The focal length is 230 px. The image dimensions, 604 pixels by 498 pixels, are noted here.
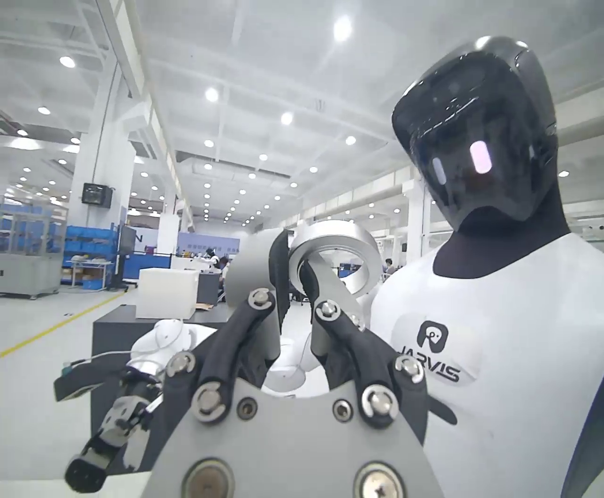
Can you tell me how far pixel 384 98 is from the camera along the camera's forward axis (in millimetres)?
4454

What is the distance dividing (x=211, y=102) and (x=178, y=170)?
3164 millimetres

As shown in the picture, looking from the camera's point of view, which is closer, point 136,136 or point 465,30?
point 465,30

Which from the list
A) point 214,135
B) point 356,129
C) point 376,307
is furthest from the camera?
point 214,135

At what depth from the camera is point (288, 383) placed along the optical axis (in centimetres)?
55.0

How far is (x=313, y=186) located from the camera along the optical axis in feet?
26.001

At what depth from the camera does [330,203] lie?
26.800 ft

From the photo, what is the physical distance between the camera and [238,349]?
75 millimetres

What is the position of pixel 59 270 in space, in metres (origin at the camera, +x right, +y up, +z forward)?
(-5.296, -0.417, 4.757)

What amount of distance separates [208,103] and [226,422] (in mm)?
6564

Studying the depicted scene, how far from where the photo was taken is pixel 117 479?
1.551ft

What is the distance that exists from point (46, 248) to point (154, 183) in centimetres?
349.3

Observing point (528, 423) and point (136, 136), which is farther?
point (136, 136)

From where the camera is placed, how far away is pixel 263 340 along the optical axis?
88mm

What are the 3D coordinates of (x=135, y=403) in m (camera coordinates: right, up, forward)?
(-0.243, -0.232, 0.327)

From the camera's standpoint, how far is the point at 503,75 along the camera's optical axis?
200 mm

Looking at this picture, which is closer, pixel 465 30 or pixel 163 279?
pixel 163 279

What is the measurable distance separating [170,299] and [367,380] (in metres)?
1.259

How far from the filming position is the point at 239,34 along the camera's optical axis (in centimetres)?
366.4

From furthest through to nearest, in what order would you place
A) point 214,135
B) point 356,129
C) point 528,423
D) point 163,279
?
point 214,135 → point 356,129 → point 163,279 → point 528,423

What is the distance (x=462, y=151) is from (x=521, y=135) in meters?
0.058

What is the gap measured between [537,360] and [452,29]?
5086 mm

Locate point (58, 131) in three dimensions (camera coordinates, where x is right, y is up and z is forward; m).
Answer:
(-5.884, 2.990, 5.103)
